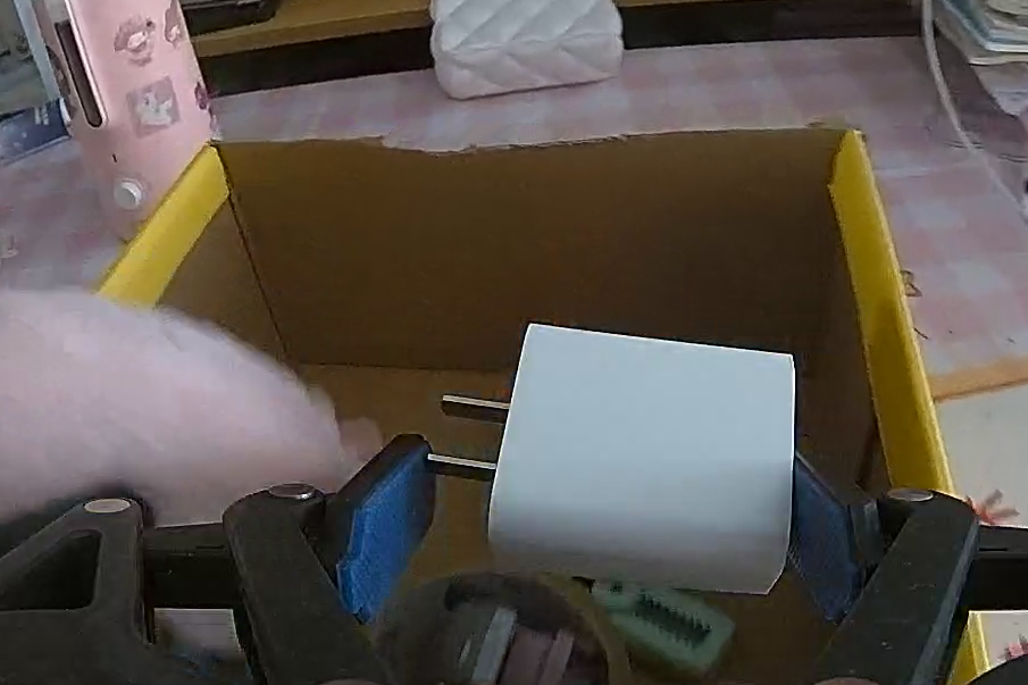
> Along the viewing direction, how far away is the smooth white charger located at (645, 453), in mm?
In camera coordinates, the smooth white charger located at (645, 453) has a depth of 125 millimetres.
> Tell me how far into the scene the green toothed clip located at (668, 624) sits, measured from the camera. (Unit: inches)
The camera is separated from the green toothed clip located at (668, 624) by 9.8 inches.
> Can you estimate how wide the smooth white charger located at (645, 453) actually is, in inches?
The real-world width of the smooth white charger located at (645, 453) is close to 1.8 inches.
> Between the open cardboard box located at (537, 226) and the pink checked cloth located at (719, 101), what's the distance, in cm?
The 3D distance between the open cardboard box located at (537, 226) and the pink checked cloth located at (719, 101) comes to 26.7 centimetres.
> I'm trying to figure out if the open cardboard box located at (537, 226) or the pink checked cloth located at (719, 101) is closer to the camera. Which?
Comparing the open cardboard box located at (537, 226) and the pink checked cloth located at (719, 101), the smaller distance from the camera belongs to the open cardboard box.
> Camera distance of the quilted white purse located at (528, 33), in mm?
The depth of the quilted white purse located at (528, 33) is 526 millimetres.
